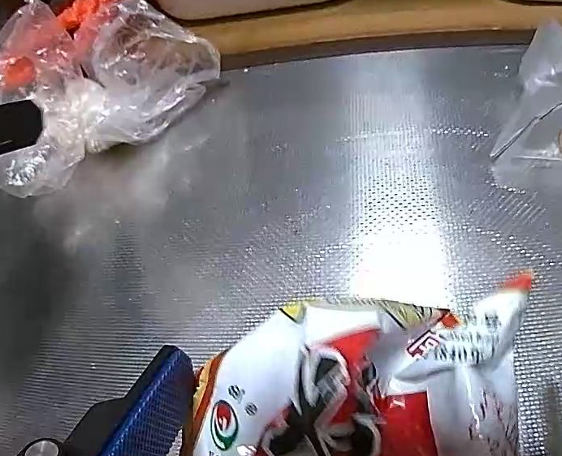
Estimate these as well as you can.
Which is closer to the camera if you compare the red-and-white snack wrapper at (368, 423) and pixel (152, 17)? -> Pretty sure it's the red-and-white snack wrapper at (368, 423).
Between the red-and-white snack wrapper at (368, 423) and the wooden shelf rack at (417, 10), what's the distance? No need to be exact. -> Just about 0.20 m.
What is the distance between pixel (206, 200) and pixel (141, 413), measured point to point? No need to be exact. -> approx 0.12 m
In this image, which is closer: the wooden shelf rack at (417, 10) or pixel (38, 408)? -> That's pixel (38, 408).
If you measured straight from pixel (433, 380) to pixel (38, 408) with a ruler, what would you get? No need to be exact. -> Straight line: 0.15 m.
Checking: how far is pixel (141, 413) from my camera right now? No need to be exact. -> Around 0.09 m.
